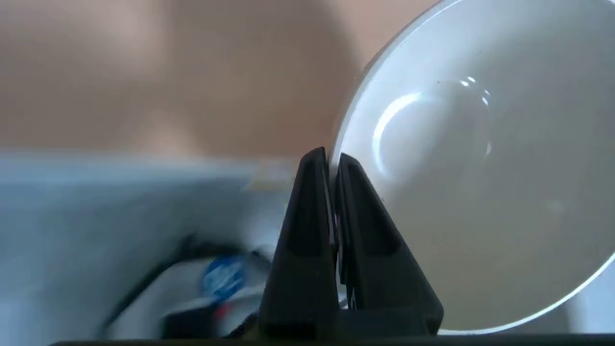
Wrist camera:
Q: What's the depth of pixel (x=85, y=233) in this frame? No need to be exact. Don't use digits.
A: twenty-nine inches
